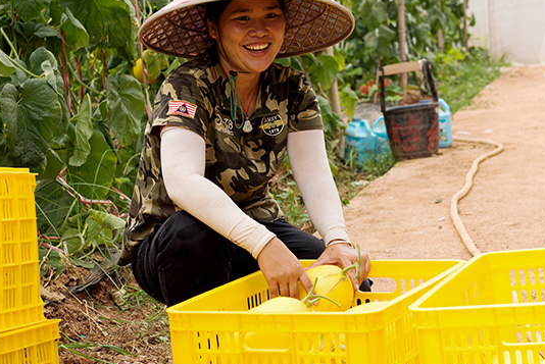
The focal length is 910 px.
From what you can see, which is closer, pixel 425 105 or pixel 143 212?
pixel 143 212

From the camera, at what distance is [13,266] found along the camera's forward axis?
6.23 feet

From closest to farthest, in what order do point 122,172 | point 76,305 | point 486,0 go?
1. point 76,305
2. point 122,172
3. point 486,0

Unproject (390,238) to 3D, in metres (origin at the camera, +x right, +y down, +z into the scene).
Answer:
(0.52, 0.25, 4.03)

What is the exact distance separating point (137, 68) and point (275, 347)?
206 centimetres

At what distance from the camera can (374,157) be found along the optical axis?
21.2 ft

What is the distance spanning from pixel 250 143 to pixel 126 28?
1.24 meters

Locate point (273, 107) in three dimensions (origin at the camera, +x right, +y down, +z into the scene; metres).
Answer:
(0.00, -0.19, 2.34)

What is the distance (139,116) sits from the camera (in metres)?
3.36

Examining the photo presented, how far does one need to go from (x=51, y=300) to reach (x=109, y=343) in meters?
0.26

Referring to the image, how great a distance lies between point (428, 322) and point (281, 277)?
424 mm

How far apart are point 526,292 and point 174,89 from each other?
3.13ft

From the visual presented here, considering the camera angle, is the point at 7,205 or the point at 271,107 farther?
the point at 271,107

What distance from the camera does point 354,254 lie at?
212 centimetres

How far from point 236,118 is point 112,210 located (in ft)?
4.70

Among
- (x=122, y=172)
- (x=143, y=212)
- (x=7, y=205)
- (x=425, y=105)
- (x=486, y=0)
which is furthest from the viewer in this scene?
(x=486, y=0)

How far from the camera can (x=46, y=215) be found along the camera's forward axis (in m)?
3.15

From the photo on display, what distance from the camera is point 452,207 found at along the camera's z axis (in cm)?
428

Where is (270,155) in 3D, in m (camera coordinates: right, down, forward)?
(0.00, -0.07, 2.36)

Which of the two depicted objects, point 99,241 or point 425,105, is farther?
point 425,105

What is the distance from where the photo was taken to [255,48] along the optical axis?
2173mm

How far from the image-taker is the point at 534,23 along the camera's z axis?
64.0ft

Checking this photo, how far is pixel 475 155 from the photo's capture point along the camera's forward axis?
21.4 feet
